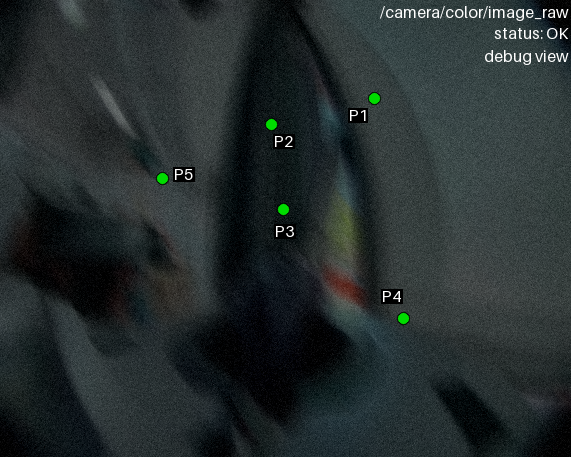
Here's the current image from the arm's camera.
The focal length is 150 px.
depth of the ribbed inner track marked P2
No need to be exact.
14 centimetres
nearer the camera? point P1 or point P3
point P3
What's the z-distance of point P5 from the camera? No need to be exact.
286 centimetres
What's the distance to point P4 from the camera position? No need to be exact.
17 centimetres
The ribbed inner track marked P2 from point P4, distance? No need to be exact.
31 centimetres
